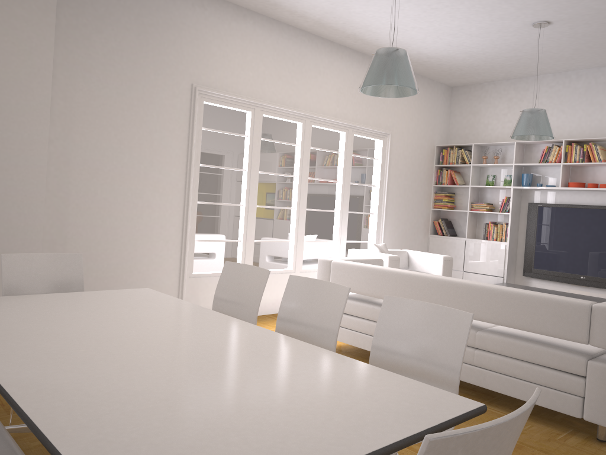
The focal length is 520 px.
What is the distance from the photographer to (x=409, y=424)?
4.98ft

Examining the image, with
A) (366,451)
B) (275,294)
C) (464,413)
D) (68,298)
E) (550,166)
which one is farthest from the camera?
(550,166)

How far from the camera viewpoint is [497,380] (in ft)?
12.1

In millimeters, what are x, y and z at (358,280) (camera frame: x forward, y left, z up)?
(4643, -495, -566)

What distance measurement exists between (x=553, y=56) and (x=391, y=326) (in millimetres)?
5796

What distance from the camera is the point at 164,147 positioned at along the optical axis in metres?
5.29

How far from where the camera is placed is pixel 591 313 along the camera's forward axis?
3264 millimetres

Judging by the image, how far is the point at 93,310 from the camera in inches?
106

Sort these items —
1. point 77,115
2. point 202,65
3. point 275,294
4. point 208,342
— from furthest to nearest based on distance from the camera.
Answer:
point 275,294 → point 202,65 → point 77,115 → point 208,342

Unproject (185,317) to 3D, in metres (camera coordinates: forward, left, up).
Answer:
(2.68, 0.60, -0.52)

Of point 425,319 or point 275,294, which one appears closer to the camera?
point 425,319

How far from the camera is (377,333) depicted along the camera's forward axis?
8.25 feet

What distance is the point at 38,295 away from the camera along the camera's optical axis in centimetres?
299

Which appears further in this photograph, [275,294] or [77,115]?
[275,294]

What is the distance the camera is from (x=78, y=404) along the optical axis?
1499 mm

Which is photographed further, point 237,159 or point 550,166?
point 550,166

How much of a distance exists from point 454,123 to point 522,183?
5.63ft

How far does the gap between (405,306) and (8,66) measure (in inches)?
143

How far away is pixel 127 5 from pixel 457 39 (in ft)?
12.7

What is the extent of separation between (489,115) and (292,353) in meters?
7.16

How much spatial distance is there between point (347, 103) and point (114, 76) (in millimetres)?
3224

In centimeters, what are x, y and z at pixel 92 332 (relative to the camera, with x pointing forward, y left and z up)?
(227, 91, -50)

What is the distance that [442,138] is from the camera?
870 centimetres
